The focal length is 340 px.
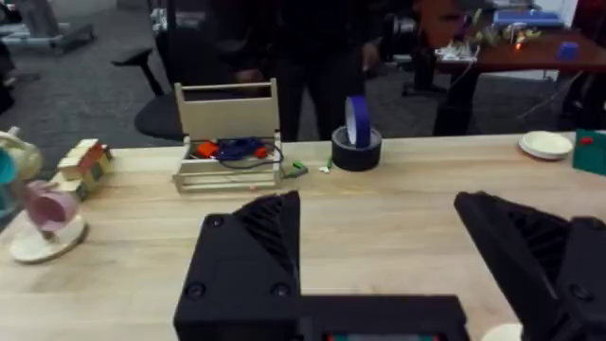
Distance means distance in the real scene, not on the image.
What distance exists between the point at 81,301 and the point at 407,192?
50.4 centimetres

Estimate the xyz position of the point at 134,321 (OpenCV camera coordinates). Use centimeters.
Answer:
(-20.2, 18.0, 42.1)

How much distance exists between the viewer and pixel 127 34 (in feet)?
16.654

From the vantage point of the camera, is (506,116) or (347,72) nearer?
(347,72)

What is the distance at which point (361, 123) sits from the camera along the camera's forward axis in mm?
585

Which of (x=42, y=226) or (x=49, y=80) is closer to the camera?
(x=42, y=226)

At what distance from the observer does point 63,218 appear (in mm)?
494

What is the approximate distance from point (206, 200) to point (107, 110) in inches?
115.25

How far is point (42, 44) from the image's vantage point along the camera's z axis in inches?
180.08

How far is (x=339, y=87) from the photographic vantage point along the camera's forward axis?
99.0 centimetres

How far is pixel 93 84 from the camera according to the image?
3.534 meters

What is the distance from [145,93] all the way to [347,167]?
3166 mm

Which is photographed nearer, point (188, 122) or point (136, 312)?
point (136, 312)

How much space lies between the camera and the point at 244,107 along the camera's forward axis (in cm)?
63.9

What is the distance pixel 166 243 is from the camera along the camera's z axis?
1.704 ft

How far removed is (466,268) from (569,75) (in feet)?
11.089

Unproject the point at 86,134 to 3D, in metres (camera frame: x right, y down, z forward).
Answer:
(-1.658, -0.310, 2.675)

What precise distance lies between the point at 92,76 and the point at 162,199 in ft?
12.797

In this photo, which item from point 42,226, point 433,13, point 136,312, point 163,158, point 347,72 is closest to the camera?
point 136,312

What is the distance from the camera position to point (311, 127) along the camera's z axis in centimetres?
249.2

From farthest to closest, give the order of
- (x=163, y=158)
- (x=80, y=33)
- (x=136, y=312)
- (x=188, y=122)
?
(x=80, y=33) → (x=163, y=158) → (x=188, y=122) → (x=136, y=312)

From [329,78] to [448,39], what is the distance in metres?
0.998

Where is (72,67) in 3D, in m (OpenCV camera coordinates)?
(-2.660, -1.240, 4.023)
